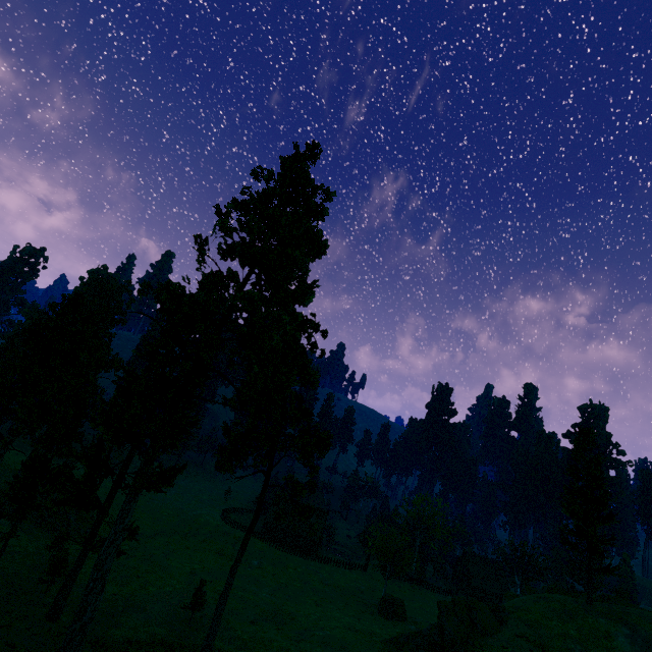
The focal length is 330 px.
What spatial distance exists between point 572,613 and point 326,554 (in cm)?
5197

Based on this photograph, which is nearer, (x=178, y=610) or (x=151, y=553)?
(x=178, y=610)

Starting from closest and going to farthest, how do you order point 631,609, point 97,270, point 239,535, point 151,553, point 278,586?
point 631,609
point 151,553
point 278,586
point 239,535
point 97,270

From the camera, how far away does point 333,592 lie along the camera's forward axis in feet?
161

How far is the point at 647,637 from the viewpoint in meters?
27.1

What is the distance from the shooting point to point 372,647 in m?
29.2

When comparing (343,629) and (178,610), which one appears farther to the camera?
(343,629)

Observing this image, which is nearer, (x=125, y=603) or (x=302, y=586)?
(x=125, y=603)

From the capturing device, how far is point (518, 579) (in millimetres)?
68750

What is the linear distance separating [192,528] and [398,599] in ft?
114

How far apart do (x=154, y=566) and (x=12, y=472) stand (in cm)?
3525

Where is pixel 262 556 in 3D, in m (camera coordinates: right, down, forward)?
(-10.36, 37.56, 53.06)

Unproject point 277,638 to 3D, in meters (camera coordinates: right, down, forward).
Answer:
(-4.71, 30.37, 31.70)

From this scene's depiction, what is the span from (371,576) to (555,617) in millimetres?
39513

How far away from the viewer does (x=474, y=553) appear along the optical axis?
235 feet

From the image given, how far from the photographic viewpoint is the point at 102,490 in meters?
61.0

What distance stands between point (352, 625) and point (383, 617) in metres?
7.56

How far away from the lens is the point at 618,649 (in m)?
26.1

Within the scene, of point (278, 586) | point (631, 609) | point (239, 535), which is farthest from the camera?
point (239, 535)

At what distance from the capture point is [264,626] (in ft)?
113

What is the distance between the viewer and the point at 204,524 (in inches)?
2267

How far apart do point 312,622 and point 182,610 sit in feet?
46.2

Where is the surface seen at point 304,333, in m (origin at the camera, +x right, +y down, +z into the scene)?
(-2.20, 0.77, 32.72)
